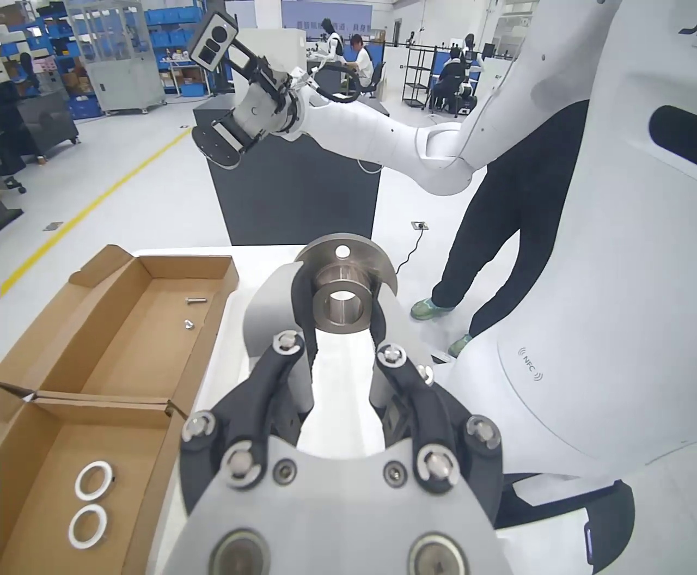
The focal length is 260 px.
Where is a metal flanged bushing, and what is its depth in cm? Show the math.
Pixel: (347, 266)
Edge pixels: (335, 233), (364, 329)
Size in the image = sqrt((364 - 335)**2 + (329 - 233)**2) = 100 px
Real size ~ 5.1 cm
Distance = focal length * real size / size in the image = 260 * 5.1 / 100 = 13.3 cm
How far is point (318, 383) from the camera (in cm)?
43.9
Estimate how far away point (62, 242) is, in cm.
177.0
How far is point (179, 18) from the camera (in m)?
4.236
